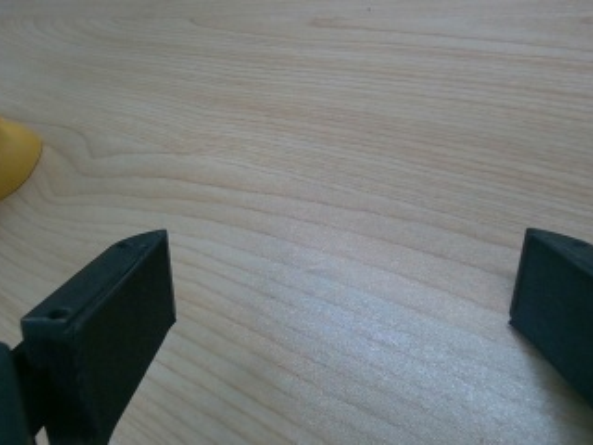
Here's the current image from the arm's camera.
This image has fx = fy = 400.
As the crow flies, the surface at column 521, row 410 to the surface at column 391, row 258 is 4.9 cm.
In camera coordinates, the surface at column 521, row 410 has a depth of 8.9 cm.
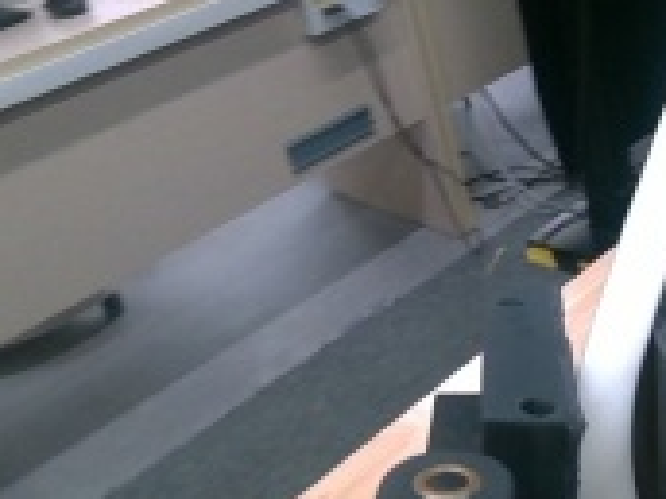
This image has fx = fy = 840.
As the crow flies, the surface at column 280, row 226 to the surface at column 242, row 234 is 10.4 cm.
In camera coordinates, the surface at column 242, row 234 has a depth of 233.2 cm.
